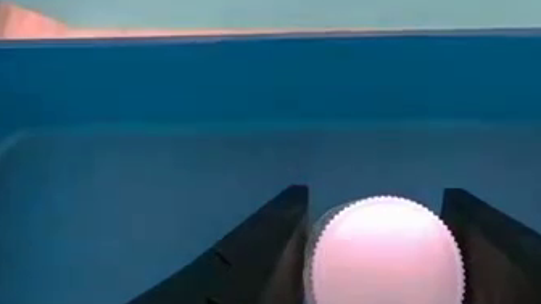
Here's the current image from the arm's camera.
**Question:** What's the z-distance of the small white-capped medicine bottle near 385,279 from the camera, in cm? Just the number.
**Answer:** 8.2

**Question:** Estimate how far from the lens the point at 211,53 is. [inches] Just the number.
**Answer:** 4.5

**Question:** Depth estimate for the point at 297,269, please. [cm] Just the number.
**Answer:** 8.8

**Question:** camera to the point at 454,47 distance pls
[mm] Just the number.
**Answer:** 107

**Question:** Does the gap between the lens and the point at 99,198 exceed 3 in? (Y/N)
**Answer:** Y.

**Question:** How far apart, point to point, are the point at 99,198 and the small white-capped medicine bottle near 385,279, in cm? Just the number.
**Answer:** 11.5

